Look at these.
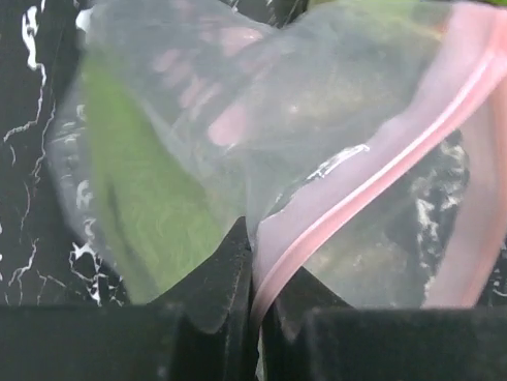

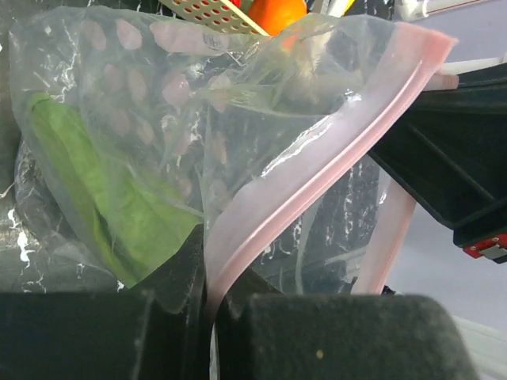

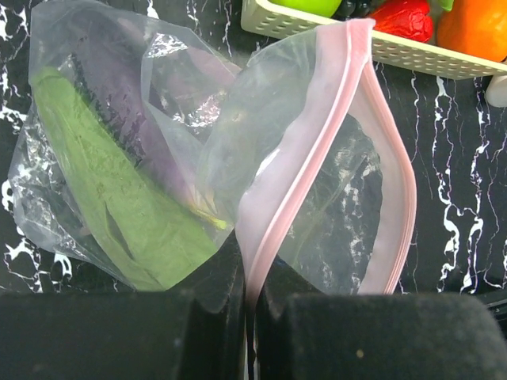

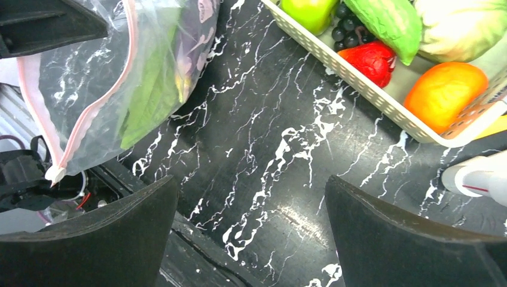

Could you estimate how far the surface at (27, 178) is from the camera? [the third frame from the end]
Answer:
0.291 m
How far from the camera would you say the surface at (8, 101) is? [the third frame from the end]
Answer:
0.273 m
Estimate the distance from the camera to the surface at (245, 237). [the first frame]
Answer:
0.124 m
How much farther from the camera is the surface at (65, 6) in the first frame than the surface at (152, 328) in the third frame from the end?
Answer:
0.350 m
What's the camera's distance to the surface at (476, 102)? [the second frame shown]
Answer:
0.141 m
